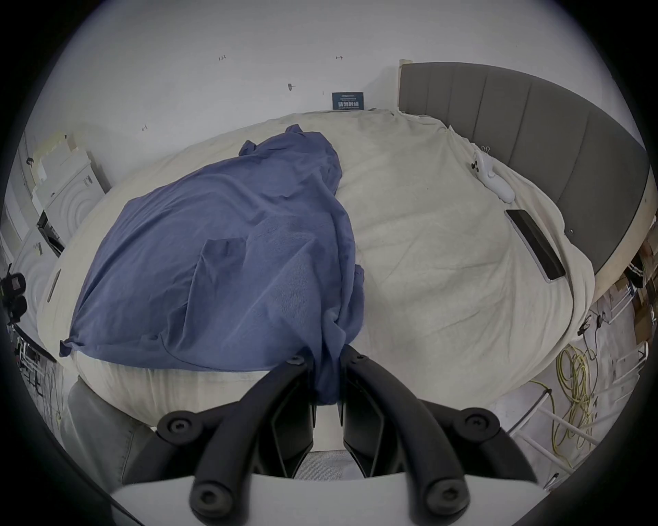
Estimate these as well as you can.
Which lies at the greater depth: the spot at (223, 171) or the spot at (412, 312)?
the spot at (223, 171)

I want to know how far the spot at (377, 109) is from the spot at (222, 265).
around 43.8 inches

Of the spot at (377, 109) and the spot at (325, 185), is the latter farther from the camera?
no

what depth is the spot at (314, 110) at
around 34.2 inches

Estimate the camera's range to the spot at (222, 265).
around 7.8 inches

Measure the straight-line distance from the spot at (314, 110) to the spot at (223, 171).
around 33.0 inches

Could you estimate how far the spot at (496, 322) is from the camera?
around 5.9 inches

